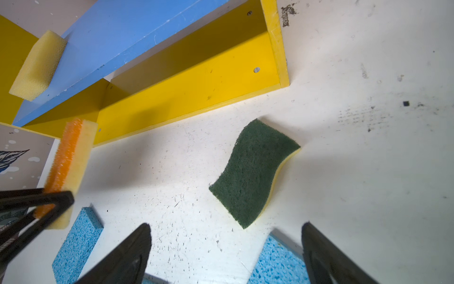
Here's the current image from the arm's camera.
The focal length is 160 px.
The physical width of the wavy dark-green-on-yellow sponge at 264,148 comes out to 6.3 centimeters.
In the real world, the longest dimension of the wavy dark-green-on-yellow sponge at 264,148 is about 10.9 centimeters.
